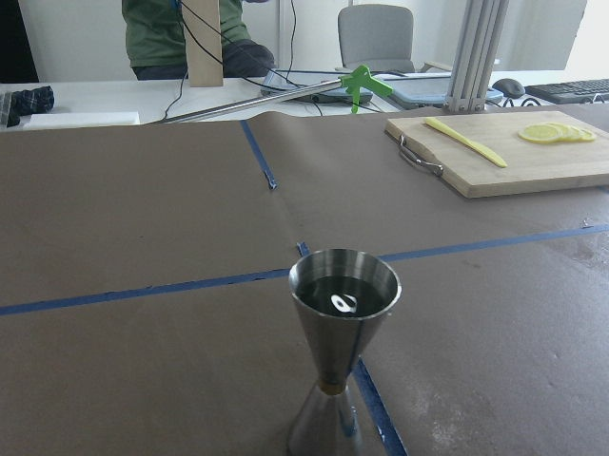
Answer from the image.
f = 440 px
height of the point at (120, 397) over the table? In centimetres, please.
0.0 cm.
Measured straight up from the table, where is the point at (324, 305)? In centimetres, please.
10.3 cm.
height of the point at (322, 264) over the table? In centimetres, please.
11.2 cm.
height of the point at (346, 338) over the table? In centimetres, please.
10.1 cm.
